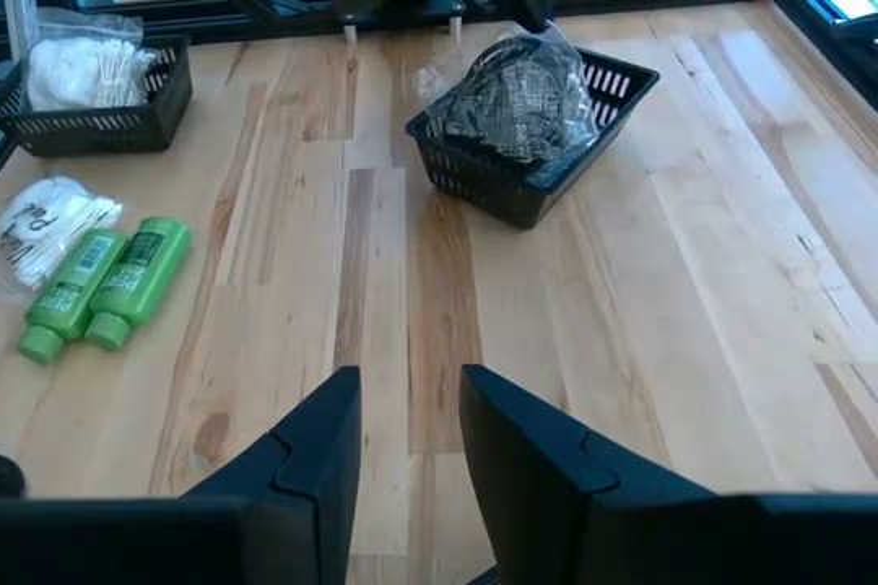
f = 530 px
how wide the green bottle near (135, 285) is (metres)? It measures about 0.039 metres.
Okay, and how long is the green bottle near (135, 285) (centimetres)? It comes to about 9.8 centimetres.
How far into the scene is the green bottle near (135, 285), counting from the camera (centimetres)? It's 33.5 centimetres away.
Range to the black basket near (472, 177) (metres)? 0.351 metres from the camera.
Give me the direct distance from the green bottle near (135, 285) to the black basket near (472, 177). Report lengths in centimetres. 22.9 centimetres
